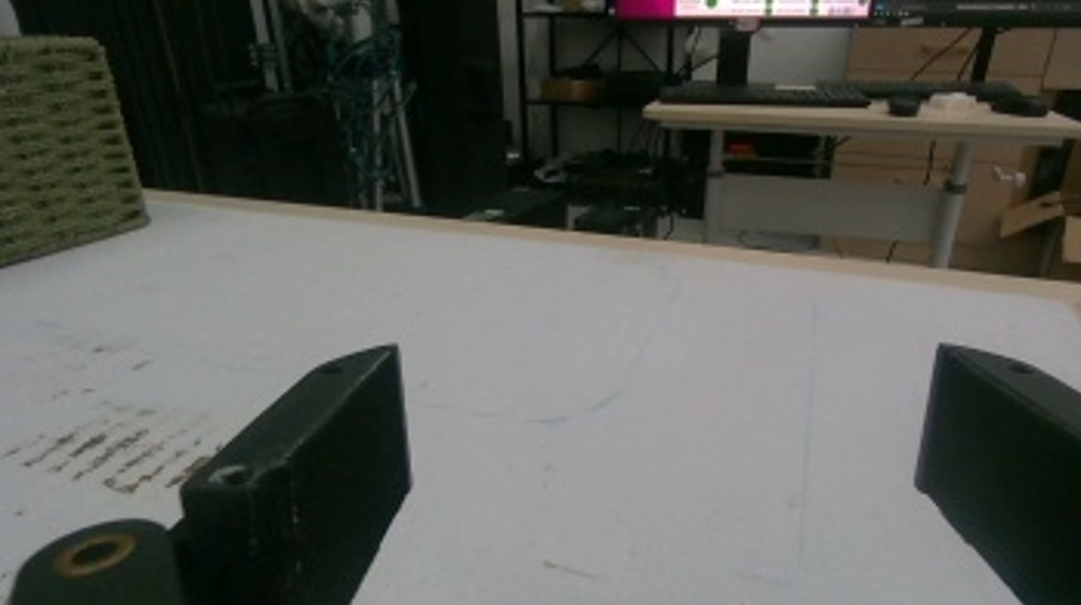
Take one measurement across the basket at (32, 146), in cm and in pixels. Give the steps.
Real size ~ 12.5 cm
Edge pixels: (47, 38), (47, 251)
Apparent size = 251 - 38 = 213 px
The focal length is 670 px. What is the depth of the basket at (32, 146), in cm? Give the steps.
Depth = focal length * real size / apparent size = 670 * 12.5 / 213 = 39.3 cm
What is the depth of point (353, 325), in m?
0.320
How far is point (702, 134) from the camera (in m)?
2.715
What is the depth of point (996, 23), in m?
1.439
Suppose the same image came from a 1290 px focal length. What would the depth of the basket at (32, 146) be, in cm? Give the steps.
Depth = focal length * real size / apparent size = 1290 * 12.5 / 213 = 75.7 cm
